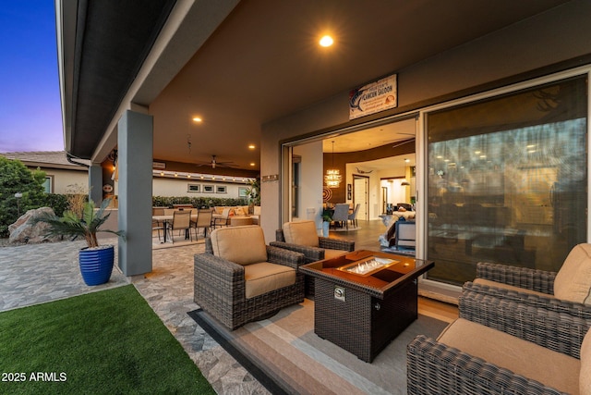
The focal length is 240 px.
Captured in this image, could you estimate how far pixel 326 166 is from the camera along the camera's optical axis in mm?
10203

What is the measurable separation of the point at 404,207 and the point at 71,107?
37.8 feet

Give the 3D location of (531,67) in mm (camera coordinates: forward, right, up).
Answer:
(2178, 2185, 1197)

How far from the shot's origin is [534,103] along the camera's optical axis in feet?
7.35

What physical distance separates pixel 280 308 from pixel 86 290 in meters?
2.59

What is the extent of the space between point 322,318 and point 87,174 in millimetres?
13958

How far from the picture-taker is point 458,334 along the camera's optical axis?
1.24 meters

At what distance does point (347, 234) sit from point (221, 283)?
6325mm

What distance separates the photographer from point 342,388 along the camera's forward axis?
1.44 meters

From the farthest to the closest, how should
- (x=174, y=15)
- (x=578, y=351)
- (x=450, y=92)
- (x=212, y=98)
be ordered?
(x=212, y=98), (x=450, y=92), (x=174, y=15), (x=578, y=351)

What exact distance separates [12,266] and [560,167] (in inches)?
298

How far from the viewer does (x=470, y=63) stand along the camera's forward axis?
2.51 metres

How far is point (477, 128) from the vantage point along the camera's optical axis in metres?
2.55

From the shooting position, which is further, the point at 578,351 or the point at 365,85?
the point at 365,85

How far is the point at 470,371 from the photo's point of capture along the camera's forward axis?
843 mm

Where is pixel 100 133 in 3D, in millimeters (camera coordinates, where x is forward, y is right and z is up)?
(6051, -5025, 1639)

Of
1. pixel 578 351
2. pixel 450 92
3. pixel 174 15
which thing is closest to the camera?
pixel 578 351

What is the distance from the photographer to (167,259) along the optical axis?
4570 millimetres

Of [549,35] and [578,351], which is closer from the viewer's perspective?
[578,351]

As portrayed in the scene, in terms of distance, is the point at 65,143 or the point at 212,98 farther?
the point at 65,143

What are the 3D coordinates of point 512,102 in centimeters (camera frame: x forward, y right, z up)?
(235, 217, 95)

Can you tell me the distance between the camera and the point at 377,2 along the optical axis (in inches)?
77.9

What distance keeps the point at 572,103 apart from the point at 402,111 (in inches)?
57.2
